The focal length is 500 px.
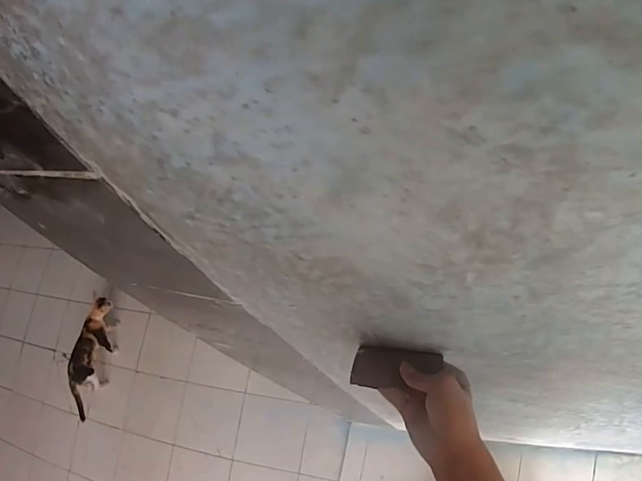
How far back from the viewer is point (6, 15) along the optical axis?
0.570 feet

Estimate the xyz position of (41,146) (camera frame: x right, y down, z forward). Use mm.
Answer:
(-182, -61, 285)

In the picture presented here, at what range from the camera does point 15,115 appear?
0.253 meters

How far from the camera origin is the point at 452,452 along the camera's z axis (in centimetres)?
43.4

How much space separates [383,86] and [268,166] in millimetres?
94

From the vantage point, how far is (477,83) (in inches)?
6.59

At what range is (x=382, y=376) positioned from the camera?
538 mm

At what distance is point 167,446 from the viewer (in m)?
2.146

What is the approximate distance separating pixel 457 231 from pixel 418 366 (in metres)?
0.292

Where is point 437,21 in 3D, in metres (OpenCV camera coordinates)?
(0.036, -0.070, 0.145)

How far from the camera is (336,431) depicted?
6.383ft

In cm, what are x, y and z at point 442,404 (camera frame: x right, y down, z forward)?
(11.6, 15.8, 45.4)

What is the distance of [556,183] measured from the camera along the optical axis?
0.689 ft

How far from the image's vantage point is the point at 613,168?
0.187 meters
